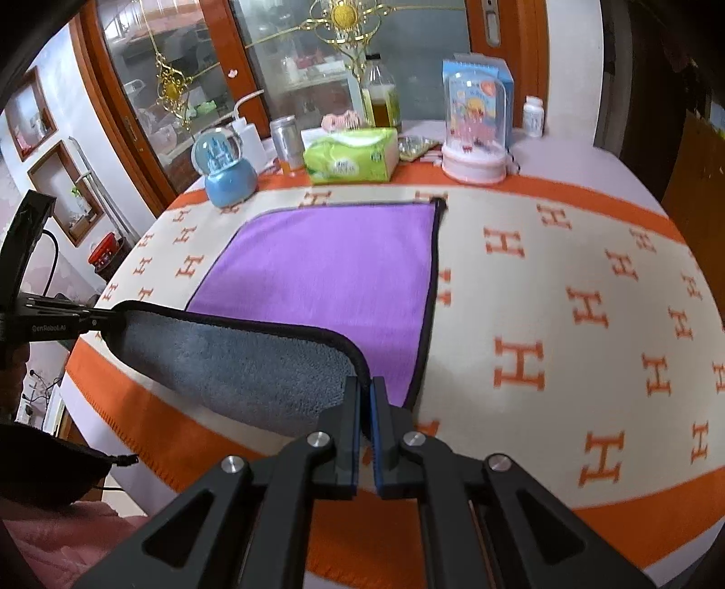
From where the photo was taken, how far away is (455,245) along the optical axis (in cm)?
29.1

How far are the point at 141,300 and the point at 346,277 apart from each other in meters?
0.358

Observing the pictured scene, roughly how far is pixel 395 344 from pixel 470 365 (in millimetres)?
65

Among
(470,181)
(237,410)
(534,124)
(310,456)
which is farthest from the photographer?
(534,124)

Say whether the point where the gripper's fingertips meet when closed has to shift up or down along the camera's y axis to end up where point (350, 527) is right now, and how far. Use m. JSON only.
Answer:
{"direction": "down", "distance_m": 0.117}

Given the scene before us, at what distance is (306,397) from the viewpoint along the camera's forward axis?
13.1cm

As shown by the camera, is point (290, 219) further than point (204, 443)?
Yes

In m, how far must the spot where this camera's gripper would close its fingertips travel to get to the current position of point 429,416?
0.092

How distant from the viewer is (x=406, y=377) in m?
0.213

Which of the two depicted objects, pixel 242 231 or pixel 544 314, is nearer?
pixel 544 314

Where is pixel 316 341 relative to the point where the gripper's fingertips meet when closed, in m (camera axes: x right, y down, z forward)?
(-0.025, -0.021, 0.010)

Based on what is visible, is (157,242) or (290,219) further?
(157,242)

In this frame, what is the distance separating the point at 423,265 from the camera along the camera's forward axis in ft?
0.900

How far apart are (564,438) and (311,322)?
0.807ft

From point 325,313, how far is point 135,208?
1.607 metres

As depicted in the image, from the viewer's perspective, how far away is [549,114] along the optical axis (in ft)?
1.459

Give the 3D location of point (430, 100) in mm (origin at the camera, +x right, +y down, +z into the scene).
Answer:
(178, -564, 570)

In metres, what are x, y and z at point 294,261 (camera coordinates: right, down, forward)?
(-0.081, -0.058, 0.312)

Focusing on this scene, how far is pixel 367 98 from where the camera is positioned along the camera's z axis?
45.6cm

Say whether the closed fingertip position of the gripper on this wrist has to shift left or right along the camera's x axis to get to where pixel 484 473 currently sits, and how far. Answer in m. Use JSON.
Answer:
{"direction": "right", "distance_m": 0.031}

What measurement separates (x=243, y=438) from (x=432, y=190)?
383mm

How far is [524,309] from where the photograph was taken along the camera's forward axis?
0.230 m

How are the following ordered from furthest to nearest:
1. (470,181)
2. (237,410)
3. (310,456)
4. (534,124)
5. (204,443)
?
(534,124)
(470,181)
(204,443)
(237,410)
(310,456)

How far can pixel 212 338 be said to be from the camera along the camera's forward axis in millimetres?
163

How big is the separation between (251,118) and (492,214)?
2.565 ft

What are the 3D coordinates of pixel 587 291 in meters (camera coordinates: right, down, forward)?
(0.241, -0.021, 0.226)

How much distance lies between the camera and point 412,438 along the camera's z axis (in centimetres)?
7.3
